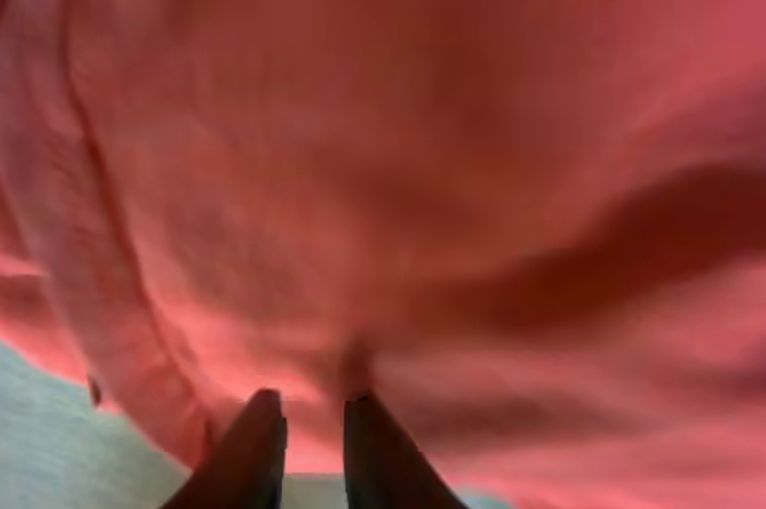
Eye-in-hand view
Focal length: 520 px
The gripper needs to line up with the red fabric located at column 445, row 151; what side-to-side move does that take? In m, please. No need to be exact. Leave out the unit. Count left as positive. -0.02
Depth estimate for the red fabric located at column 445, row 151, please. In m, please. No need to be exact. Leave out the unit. 0.07
